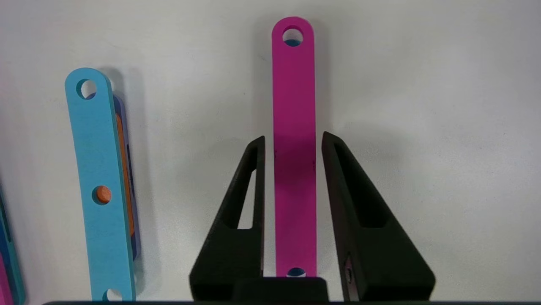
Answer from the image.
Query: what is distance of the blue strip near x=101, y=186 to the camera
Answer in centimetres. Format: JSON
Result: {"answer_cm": 13.1}
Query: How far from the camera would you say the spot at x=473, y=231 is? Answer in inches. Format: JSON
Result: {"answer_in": 5.4}
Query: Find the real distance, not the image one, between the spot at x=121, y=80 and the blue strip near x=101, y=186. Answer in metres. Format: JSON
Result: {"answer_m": 0.054}
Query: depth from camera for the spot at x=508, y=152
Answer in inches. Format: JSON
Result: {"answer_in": 5.3}
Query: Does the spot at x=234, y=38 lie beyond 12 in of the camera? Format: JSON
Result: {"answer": false}
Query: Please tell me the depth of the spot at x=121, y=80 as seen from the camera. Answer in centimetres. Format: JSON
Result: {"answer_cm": 13.8}
